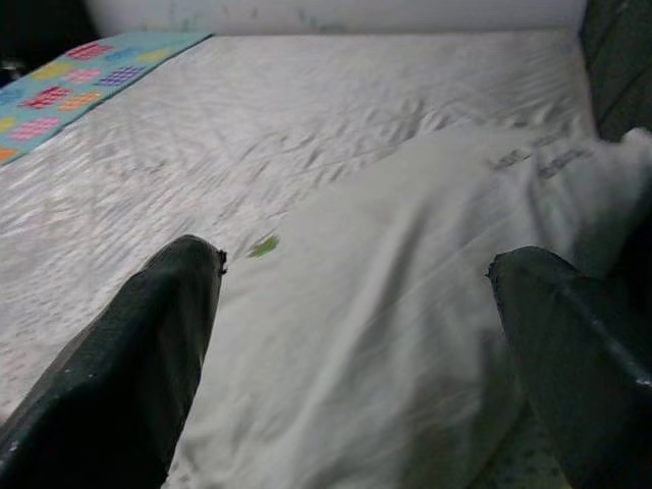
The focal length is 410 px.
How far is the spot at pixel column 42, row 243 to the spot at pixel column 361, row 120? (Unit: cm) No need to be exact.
Around 65 centimetres.
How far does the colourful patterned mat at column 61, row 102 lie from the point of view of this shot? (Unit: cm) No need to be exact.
Around 123 centimetres.
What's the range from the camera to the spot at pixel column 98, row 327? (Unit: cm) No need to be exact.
Around 6 centimetres.
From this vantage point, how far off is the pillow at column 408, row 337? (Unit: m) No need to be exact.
Around 0.31 metres.
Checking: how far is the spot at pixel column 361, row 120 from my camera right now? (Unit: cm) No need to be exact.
Around 89 centimetres.
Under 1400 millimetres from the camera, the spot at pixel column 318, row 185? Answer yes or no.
Yes.
